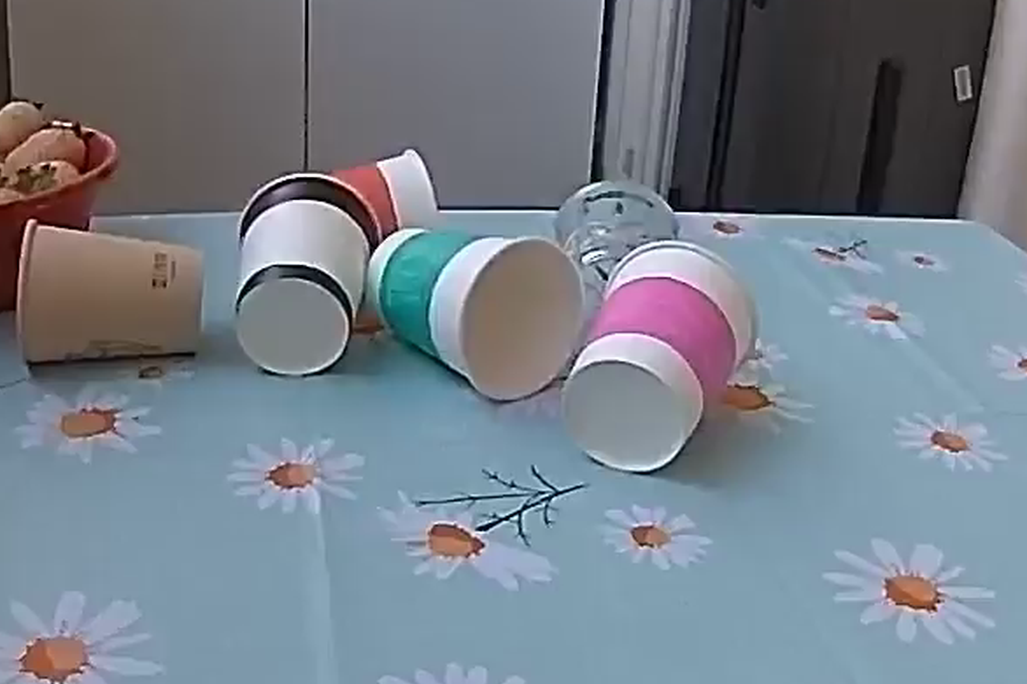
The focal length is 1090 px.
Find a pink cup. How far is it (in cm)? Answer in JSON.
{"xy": [661, 353], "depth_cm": 43.0}
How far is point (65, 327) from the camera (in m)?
0.481
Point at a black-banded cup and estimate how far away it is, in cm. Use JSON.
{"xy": [302, 274], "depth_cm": 48.5}
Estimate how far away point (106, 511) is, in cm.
40.4
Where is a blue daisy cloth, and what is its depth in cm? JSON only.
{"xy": [389, 607], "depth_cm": 36.7}
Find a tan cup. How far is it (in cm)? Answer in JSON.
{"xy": [109, 295], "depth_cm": 48.3}
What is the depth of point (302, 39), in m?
1.709
